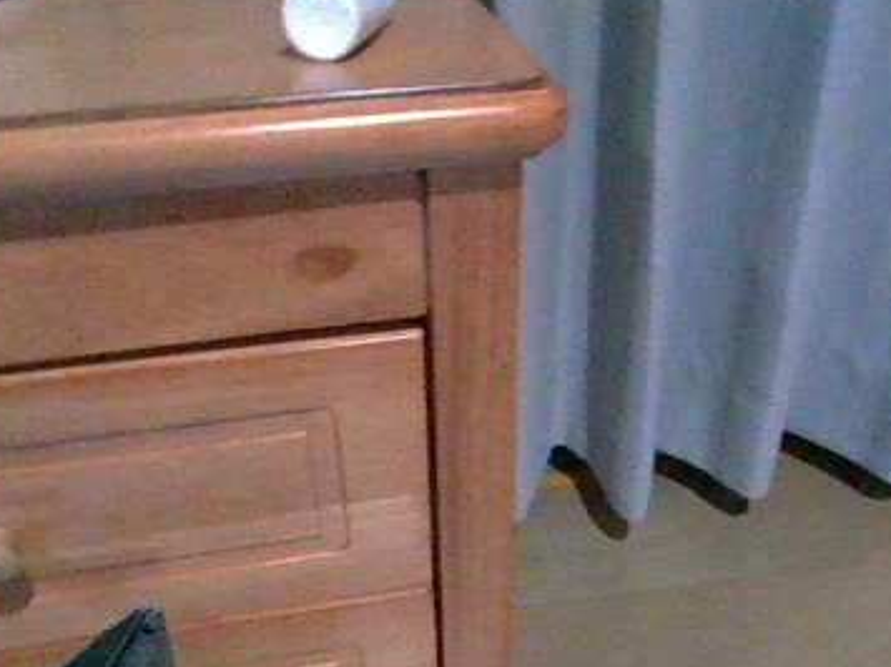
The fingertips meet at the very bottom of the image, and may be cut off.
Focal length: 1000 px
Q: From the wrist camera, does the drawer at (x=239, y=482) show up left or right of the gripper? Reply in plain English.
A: Relative to the end effector, the drawer at (x=239, y=482) falls on the left.
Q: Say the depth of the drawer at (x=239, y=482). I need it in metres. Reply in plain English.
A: The drawer at (x=239, y=482) is at a depth of 0.44 m.
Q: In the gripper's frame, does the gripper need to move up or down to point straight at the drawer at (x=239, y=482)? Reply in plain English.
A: In the gripper frame, the vertical direction toward the drawer at (x=239, y=482) is down.
